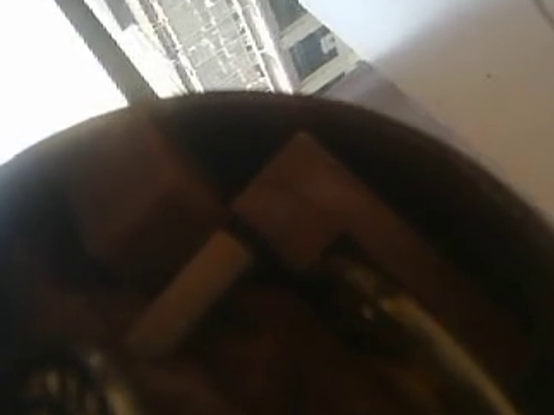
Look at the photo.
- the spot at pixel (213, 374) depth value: 89 millimeters
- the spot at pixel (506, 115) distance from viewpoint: 535 millimeters
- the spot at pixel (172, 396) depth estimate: 84 millimeters
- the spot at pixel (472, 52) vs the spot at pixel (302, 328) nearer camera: The spot at pixel (302, 328)
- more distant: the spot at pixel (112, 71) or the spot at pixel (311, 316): The spot at pixel (112, 71)
